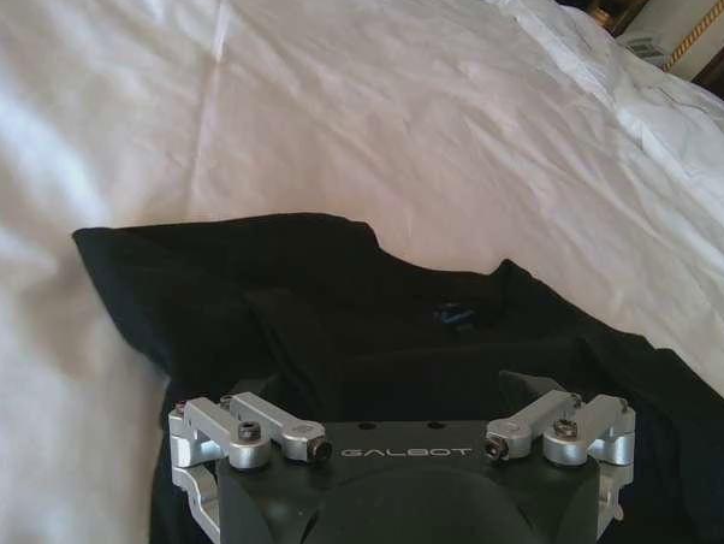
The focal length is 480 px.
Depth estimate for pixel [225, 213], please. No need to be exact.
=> 0.32 m
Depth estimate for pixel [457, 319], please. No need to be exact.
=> 0.36 m
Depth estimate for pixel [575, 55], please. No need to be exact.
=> 1.17 m
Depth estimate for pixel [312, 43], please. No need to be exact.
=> 0.58 m
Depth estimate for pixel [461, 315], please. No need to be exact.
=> 0.37 m
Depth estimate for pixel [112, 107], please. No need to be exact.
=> 0.35 m
